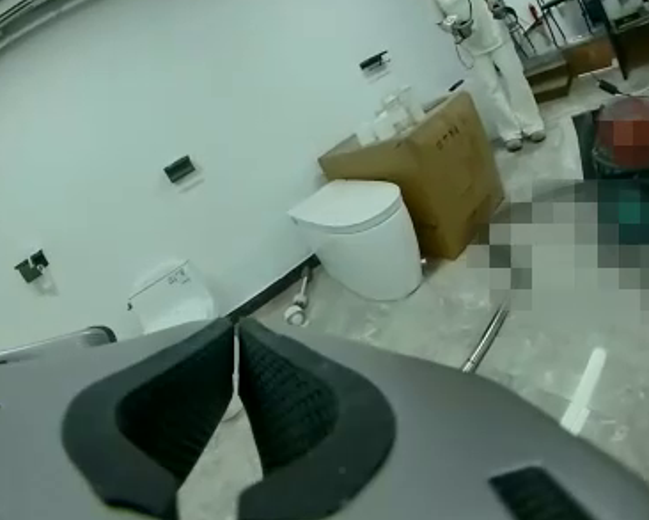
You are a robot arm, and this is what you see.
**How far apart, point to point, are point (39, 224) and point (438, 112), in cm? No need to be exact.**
About 226 cm

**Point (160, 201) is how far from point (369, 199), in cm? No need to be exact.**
About 117 cm

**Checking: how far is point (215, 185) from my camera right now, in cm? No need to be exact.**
About 149 cm

